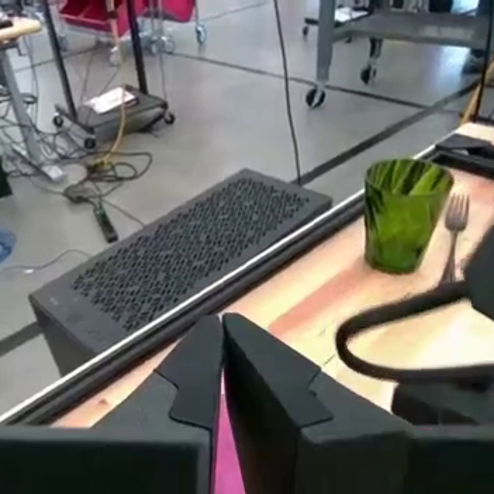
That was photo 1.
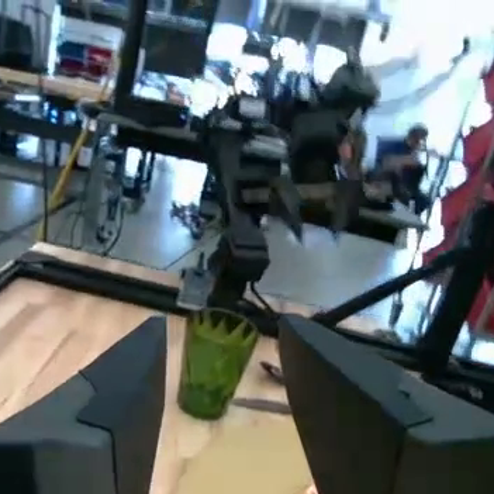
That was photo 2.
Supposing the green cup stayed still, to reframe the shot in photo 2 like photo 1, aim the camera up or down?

down

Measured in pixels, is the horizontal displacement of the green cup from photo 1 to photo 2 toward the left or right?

left

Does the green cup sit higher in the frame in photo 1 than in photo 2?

yes

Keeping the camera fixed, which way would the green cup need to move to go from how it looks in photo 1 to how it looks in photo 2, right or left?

left

